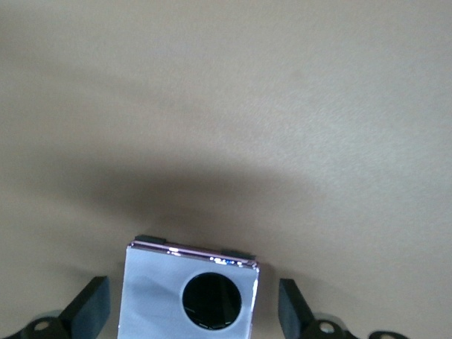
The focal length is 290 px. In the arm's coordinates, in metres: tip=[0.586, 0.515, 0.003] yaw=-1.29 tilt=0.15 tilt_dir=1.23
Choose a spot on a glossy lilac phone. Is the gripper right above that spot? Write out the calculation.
Glossy lilac phone: pixel (190, 302)
Where the gripper would land: (196, 284)
Error right in the image ≈ -0.001 m
Error up in the image ≈ -0.005 m
Image right, in the arm's axes = (cos(yaw), sin(yaw)) = (cos(-1.29), sin(-1.29)) = (0.277, -0.961)
Image up, in the arm's axes = (-sin(yaw), cos(yaw)) = (0.961, 0.277)
Move = error right × image right + error up × image up = -0.001 × (0.277, -0.961) + (-0.005) × (0.961, 0.277) = (-0.005, 0.000) m
Target = tip + move = (0.586, 0.515) + (-0.005, 0.000) = (0.581, 0.515) m
Distance to move = √((-0.005)² + 0.000²) = 0.005 m
Lined up (within 0.02 m)? 0.005 < 0.02, so yes
